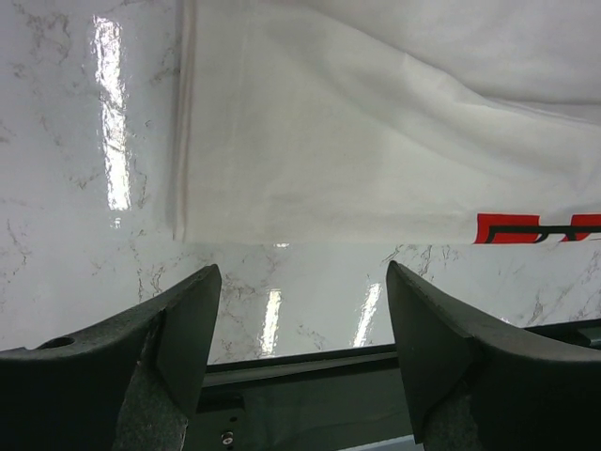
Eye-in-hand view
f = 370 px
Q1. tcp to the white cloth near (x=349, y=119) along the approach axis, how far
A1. 11.5 cm.

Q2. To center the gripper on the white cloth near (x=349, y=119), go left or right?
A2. Right.

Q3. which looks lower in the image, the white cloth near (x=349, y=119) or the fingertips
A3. The fingertips.

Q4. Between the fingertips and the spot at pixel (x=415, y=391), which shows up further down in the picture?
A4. The spot at pixel (x=415, y=391).

